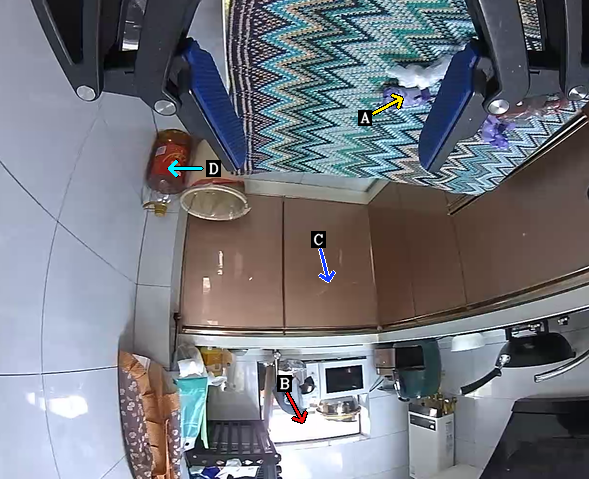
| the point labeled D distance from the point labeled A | 37 inches |
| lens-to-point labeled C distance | 54 inches |
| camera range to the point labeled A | 14 inches |
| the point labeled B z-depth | 67 inches |
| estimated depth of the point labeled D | 41 inches |
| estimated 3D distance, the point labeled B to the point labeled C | 42 inches |
